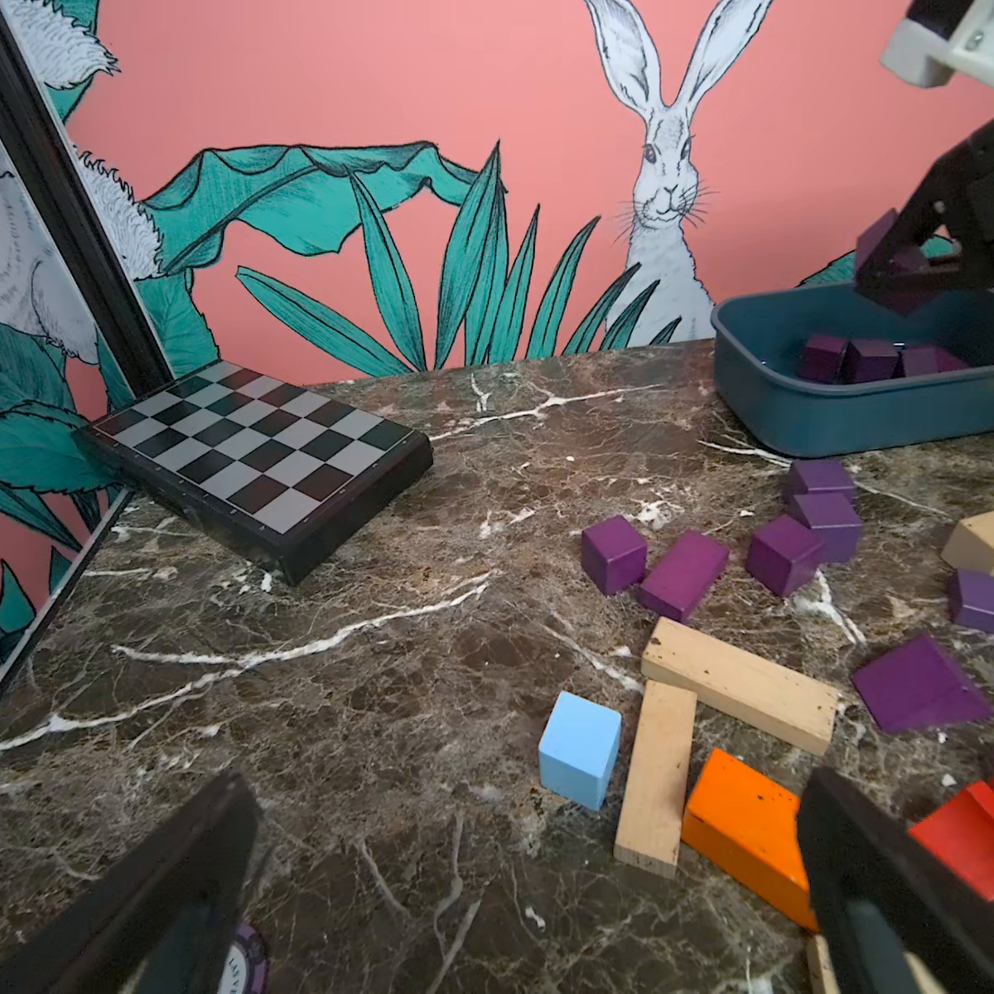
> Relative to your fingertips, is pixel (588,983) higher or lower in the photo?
In the photo, pixel (588,983) appears lower than the fingertips.
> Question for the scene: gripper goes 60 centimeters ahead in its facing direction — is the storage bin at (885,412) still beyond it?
no
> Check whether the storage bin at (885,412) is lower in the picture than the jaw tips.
No.
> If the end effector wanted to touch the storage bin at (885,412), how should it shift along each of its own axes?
You'd move 26 centimeters right, 5 centimeters down and 31 centimeters forward.
